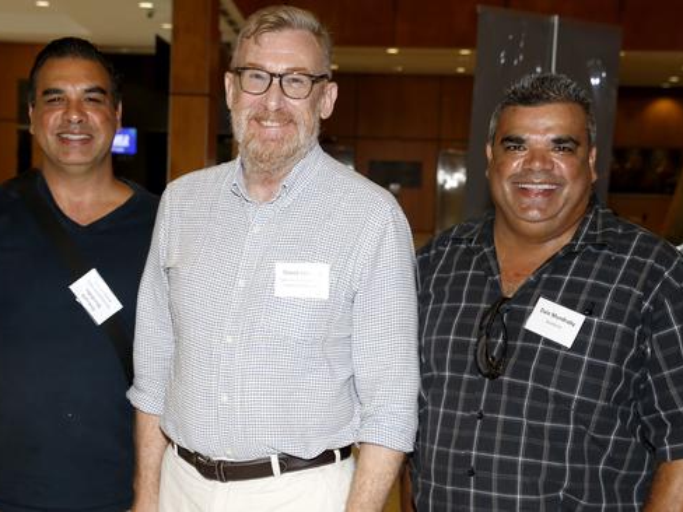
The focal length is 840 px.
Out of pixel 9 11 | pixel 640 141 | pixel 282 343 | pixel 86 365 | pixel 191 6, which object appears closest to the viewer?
pixel 282 343

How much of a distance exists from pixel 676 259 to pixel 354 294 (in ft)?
2.22

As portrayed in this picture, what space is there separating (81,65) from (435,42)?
9.24m

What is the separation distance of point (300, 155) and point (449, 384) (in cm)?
59

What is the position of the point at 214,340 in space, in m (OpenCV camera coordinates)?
(-0.26, 0.17, 1.69)

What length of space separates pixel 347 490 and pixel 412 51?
10701mm

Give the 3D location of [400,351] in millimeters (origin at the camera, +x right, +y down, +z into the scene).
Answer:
(114, 184, 1609)

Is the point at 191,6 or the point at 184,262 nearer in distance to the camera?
the point at 184,262

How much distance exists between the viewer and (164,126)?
495 inches

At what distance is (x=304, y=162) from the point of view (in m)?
1.75

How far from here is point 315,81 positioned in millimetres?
1698

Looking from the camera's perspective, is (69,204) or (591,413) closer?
(591,413)

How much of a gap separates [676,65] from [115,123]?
12.0 metres

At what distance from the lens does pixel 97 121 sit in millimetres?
2089

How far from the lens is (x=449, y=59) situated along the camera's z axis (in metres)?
12.7

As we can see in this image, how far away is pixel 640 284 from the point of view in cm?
173

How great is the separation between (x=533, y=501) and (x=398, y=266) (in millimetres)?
576

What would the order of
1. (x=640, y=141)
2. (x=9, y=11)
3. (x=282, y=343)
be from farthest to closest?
(x=640, y=141), (x=9, y=11), (x=282, y=343)

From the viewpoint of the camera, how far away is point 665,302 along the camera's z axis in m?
1.70

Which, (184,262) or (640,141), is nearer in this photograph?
(184,262)

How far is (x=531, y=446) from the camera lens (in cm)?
174

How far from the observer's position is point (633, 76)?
14.2m

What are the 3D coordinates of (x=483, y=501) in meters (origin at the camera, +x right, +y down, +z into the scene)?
(0.30, 0.52, 1.78)
